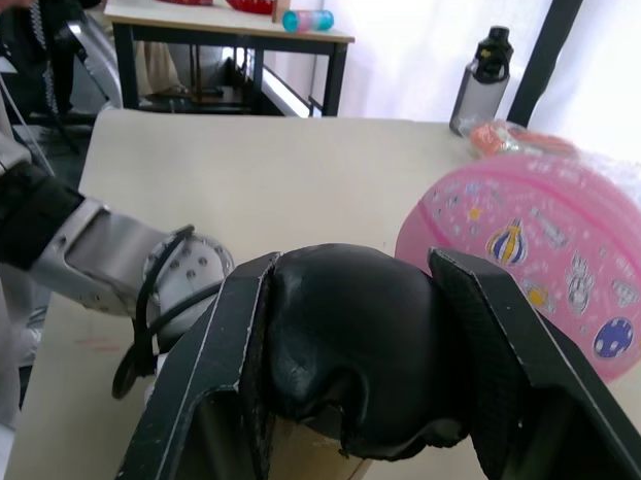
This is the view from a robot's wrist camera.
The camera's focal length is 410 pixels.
- Is the spot at pixel (316, 452) further back in the scene than the ball at (544, 263)?
- no
- I'd like to know the distance between the black T-handle at (348, 346) and the ball at (544, 263). No need to be exact. Tell me briefly.
- Estimated: 19 cm.
- Tell me the distance from the viewpoint to the black T-handle at (348, 346). No need to be exact. Tell me briefly.
- 6 cm from the camera.
- Which is closer to where the photo was taken from, the spot at pixel (403, 298) or the spot at pixel (69, 221)? Tell me briefly.
- The spot at pixel (403, 298), it seems.
- What is the range offset of the spot at pixel (105, 186) behind the spot at pixel (425, 349)? No need to be exact. Tell me briefly.
- The spot at pixel (105, 186) is 42 cm farther back.
